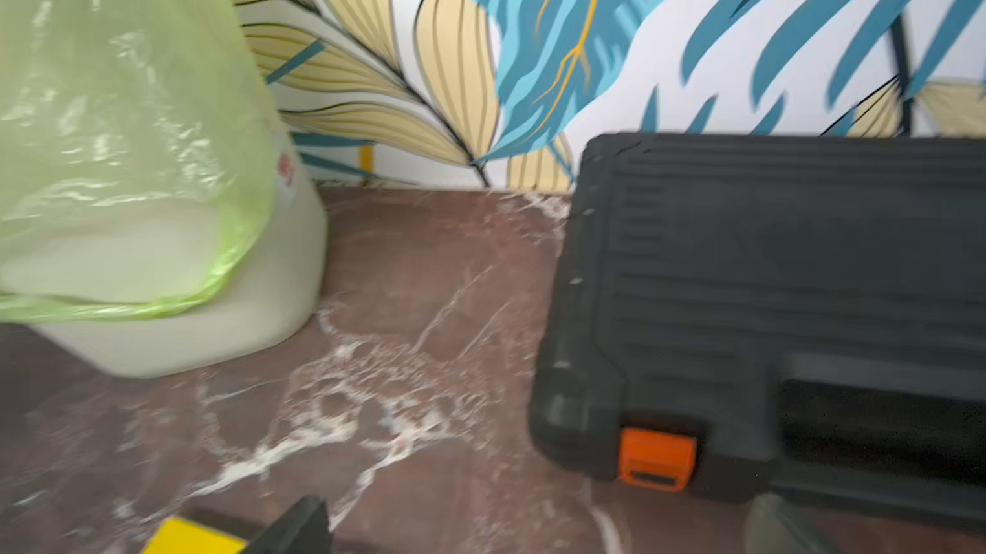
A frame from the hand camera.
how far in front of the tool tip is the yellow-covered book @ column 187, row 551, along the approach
98mm.

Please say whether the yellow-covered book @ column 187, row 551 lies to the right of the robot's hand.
No.

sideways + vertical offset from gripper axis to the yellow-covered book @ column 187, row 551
210mm to the left and 169mm down.

